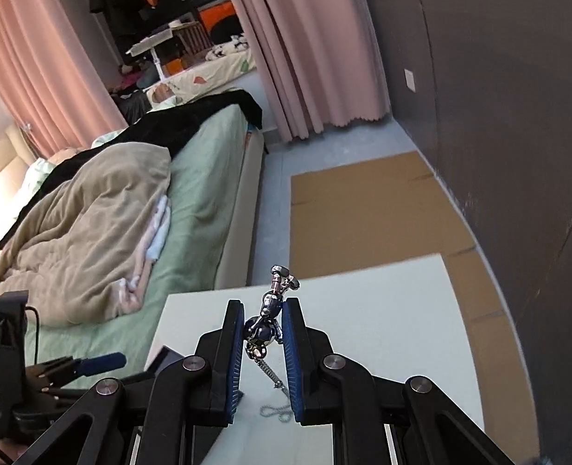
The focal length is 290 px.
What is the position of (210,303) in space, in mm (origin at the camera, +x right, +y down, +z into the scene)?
(-115, 111, 423)

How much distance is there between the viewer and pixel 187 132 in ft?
3.475

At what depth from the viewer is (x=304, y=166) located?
1.504m

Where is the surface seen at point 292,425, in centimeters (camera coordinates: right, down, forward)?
(1.2, 21.1, 26.1)

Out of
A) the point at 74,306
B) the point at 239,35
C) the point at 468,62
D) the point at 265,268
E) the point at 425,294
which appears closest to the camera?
the point at 425,294

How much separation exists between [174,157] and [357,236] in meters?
0.735

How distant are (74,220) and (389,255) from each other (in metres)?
1.004

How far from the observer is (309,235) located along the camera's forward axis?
1.115m

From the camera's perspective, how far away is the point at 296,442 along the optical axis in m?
0.245

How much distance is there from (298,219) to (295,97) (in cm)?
74.6

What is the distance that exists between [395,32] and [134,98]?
1659 millimetres

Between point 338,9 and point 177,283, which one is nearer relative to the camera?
point 177,283

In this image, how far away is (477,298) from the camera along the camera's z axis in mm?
701

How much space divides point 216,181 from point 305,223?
467 millimetres

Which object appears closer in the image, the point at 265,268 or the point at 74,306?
the point at 74,306

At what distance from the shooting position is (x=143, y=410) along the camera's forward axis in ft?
0.190

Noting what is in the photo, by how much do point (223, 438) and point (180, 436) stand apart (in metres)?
0.293

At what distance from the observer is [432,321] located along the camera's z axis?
0.298 metres

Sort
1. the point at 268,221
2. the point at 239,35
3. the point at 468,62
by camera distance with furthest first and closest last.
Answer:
the point at 239,35, the point at 268,221, the point at 468,62

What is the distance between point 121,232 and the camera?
0.575 m

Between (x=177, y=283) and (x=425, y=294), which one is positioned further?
(x=177, y=283)

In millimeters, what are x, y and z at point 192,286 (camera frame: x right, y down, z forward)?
(-193, 113, 563)

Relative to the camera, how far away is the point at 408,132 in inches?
55.07
